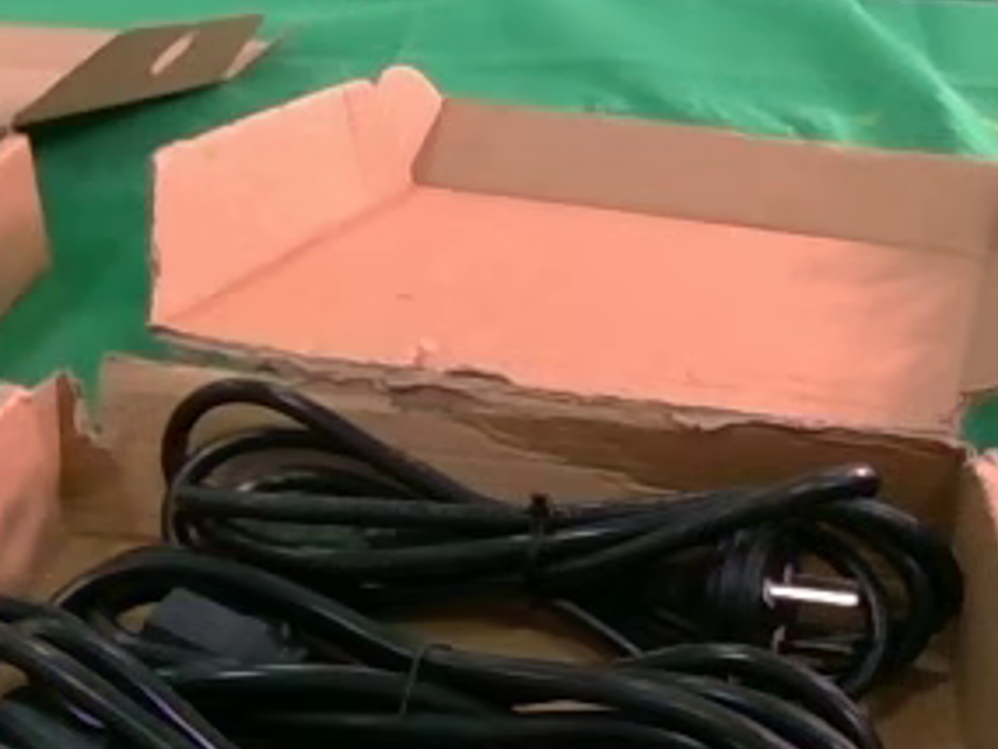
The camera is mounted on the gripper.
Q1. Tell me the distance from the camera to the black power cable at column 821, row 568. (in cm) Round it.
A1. 32cm

